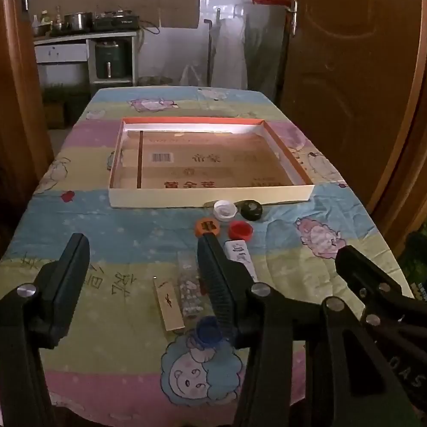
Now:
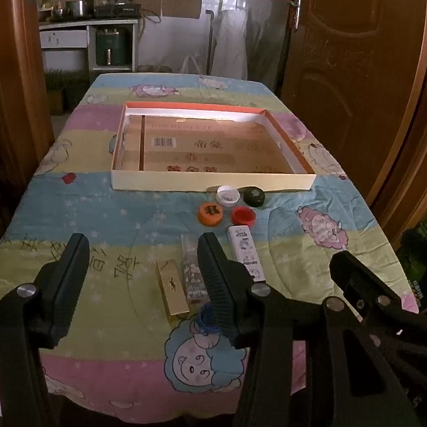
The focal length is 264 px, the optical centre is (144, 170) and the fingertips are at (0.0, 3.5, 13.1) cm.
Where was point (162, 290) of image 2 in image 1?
[158, 306]
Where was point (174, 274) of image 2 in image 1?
[170, 290]
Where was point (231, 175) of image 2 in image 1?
[228, 190]
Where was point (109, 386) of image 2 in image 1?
[107, 399]
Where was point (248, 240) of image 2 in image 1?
[244, 255]
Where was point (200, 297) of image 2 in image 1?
[196, 313]
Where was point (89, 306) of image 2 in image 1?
[87, 323]
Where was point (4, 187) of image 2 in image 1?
[3, 206]
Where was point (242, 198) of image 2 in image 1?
[240, 212]
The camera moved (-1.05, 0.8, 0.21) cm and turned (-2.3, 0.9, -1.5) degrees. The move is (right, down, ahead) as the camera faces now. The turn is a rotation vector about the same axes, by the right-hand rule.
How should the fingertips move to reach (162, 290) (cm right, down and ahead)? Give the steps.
In image 1: (158, 306)
Lens distortion: too large to triangulate
Estimated depth ≈ 23.3 cm
Right of the camera ≈ 1.7 cm
Down from the camera ≈ 11.4 cm
From the fingertips = (right, down, depth) - fingertips = (1.7, 11.4, 23.3) - (0.0, 3.5, 13.1) = (1.7, 7.9, 10.2) cm
Between the fingers? no
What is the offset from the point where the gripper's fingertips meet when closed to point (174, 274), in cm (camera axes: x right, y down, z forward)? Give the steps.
In image 1: (170, 290)
Lens distortion: noticeable, but triangulation still works here
Without the rotation = (170, 290) rotated by (2.3, -0.9, 1.5) degrees = (162, 278)
Shift in x = 162 - 174 = -12 px
Pixels from centre = 162 - 144 = 18 px
Depth = (focal length × move right - pixels from centre × move ahead) / shift = (264 × (-1.05) - 18 × 0.21) / (-12) = (-277.2 - 3.78) / (-12) = -280.98 / (-12) = 23.4 cm
Right of the camera ≈ 2.8 cm
Down from the camera ≈ 9.7 cm
From the fingertips = (right, down, depth) - fingertips = (2.8, 9.7, 23.4) - (0.0, 3.5, 13.1) = (2.8, 6.2, 10.3) cm
Between the fingers? no
